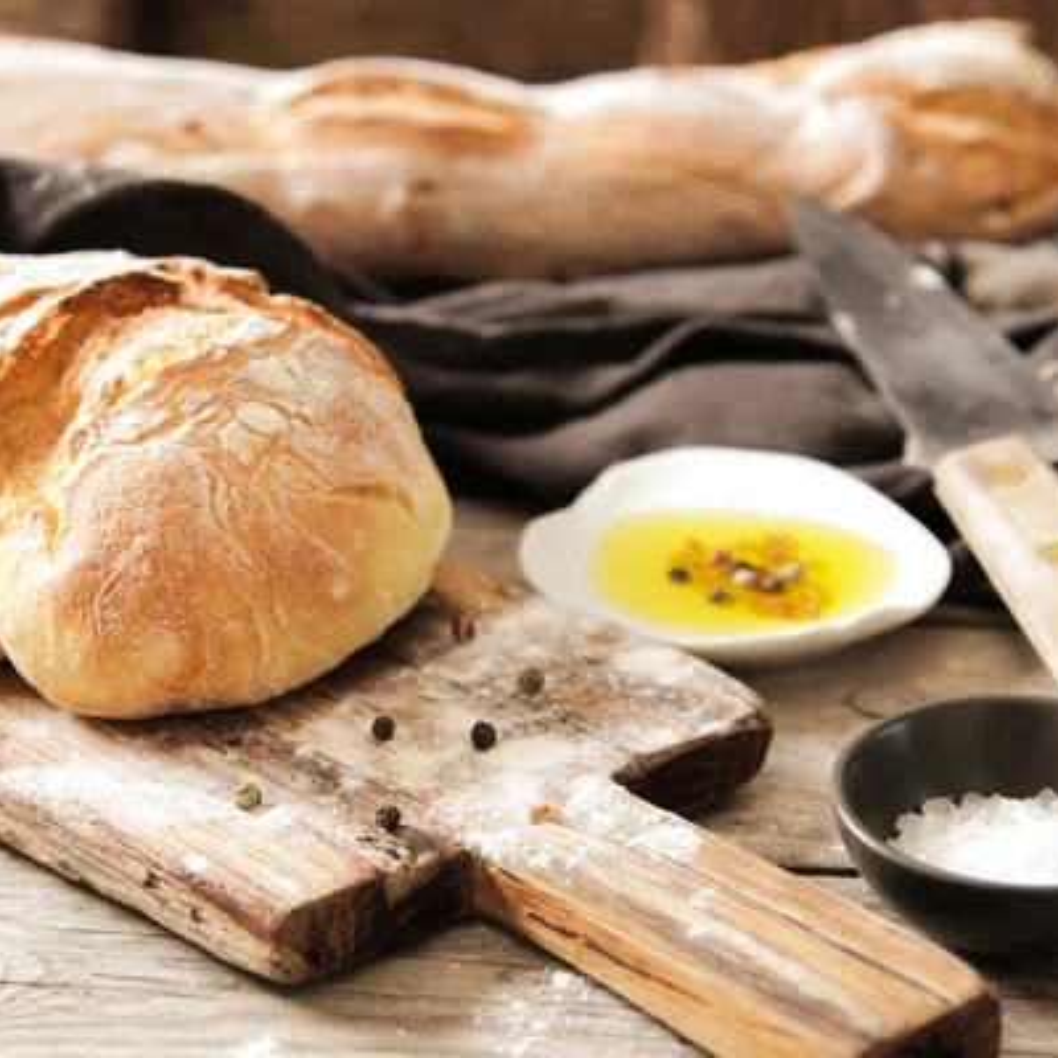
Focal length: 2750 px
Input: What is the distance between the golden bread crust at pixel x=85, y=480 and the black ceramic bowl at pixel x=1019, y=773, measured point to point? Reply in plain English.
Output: Estimated: 226 mm.
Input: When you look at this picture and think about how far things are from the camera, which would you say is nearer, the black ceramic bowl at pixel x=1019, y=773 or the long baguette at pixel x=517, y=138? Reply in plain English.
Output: The closer one is the black ceramic bowl.
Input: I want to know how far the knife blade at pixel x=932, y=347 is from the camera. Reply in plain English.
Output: It's roughly 795 mm from the lens.
